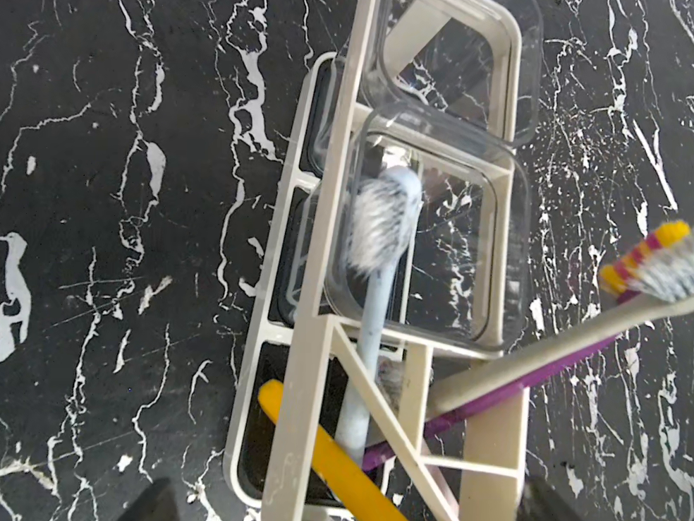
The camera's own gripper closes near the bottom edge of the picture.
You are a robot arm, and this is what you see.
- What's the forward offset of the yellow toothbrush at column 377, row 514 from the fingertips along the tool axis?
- Around 1.4 in forward.
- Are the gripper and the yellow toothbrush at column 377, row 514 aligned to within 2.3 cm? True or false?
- false
